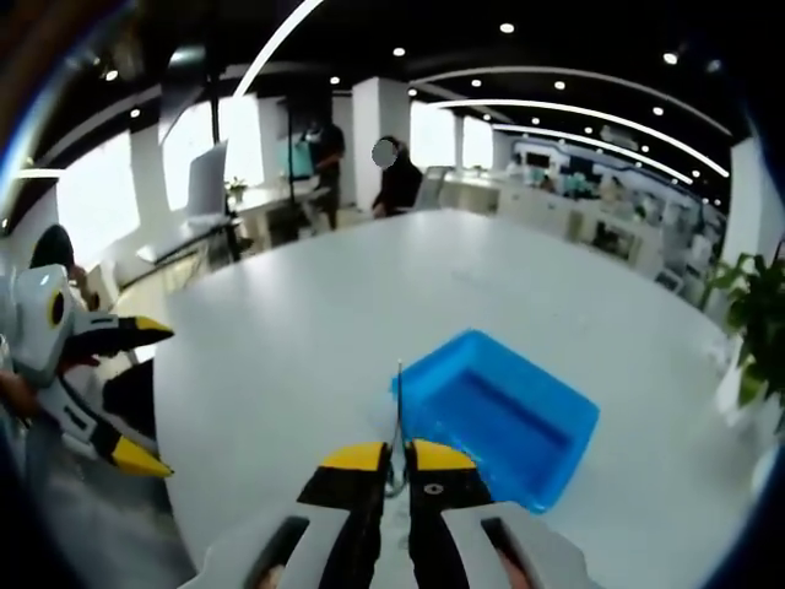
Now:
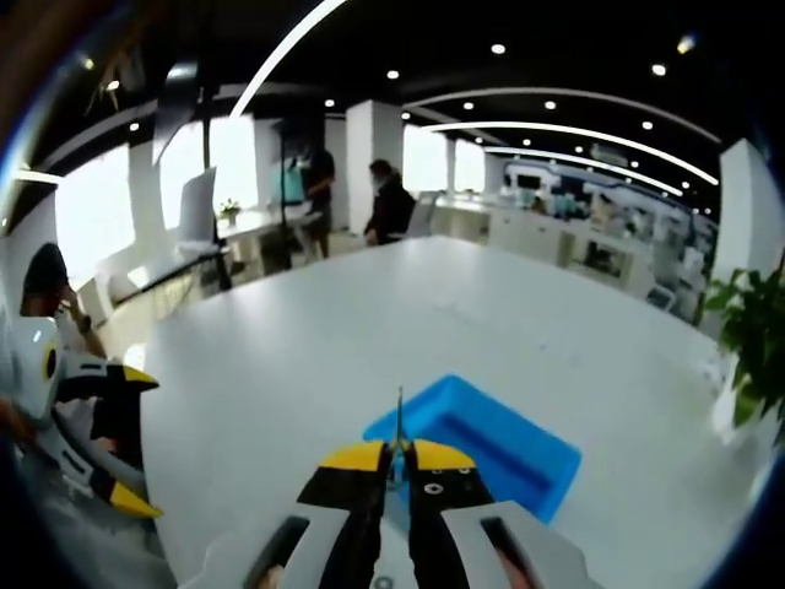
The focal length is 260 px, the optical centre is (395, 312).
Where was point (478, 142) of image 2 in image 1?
[486, 120]
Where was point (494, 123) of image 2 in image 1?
[503, 101]
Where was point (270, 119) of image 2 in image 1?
[274, 97]
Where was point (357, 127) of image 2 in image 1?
[364, 103]
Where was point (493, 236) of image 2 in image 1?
[502, 212]
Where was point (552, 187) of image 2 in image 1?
[561, 166]
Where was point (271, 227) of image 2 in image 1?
[279, 203]
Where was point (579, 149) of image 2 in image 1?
[589, 130]
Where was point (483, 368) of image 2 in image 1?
[498, 330]
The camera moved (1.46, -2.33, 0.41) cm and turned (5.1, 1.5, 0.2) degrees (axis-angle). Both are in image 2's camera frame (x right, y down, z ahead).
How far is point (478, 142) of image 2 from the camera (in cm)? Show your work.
Same point in image 1: (486, 120)
Lens distortion: too large to triangulate
Depth by eye ≈ 479.1 cm
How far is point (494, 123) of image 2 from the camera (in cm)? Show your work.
Same point in image 1: (503, 101)
Lens distortion: too large to triangulate
Depth by eye ≈ 347.4 cm
